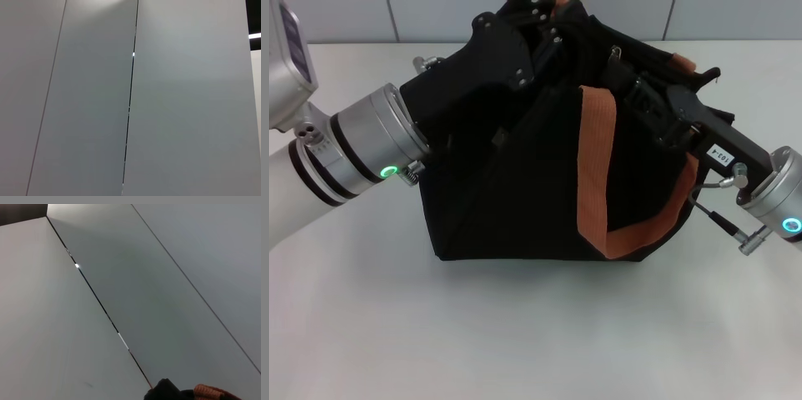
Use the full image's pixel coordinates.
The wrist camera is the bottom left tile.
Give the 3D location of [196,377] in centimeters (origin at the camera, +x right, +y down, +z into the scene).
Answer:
(16.1, 18.4, 68.3)

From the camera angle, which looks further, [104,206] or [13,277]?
[13,277]

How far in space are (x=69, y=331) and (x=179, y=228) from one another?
1.583ft

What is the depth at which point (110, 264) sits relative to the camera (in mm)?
834

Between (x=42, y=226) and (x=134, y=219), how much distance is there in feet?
1.66

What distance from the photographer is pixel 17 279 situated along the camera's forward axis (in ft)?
3.02

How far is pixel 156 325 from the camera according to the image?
2.452 feet

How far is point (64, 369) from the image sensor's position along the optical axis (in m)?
0.82

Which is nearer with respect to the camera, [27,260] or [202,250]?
[202,250]

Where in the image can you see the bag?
[167, 396]

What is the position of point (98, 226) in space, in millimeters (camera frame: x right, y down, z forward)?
(-94, -219, 824)

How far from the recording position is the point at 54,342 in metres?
0.85

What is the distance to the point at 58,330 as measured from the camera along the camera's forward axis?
2.853ft

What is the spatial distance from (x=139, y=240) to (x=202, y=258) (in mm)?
195

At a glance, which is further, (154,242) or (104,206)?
(104,206)

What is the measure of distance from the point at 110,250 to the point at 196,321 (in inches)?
13.38

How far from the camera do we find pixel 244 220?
1.526 ft

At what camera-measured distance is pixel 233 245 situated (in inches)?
19.46
